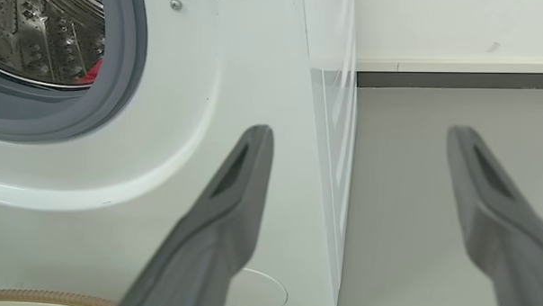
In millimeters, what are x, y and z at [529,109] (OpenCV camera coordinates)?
(564, -94, 887)

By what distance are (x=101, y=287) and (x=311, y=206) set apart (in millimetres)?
341

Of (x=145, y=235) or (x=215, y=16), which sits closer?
(x=215, y=16)

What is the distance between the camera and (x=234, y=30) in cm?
33.4

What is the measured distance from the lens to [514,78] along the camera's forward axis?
0.919 metres

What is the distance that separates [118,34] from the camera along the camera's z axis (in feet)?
1.256

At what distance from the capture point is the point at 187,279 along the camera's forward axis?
0.248ft

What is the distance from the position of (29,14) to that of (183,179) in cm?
48.5

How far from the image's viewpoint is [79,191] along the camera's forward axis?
20.97 inches

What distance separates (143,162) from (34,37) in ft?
1.295

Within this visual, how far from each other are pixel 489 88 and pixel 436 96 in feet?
0.424

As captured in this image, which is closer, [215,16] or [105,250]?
[215,16]

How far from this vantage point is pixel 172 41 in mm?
378

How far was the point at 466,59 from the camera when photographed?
3.008 ft

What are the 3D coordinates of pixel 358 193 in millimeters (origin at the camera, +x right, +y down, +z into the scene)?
(156, 71, 794)

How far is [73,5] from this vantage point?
802mm

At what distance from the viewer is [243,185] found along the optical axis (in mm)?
93

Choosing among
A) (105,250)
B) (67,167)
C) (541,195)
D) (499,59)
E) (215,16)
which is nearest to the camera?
(215,16)

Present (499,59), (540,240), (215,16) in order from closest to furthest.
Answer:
(540,240), (215,16), (499,59)

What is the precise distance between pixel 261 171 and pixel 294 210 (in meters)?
0.364

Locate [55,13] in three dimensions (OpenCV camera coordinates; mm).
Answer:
(-352, -231, 777)

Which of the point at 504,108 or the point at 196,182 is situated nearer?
the point at 196,182
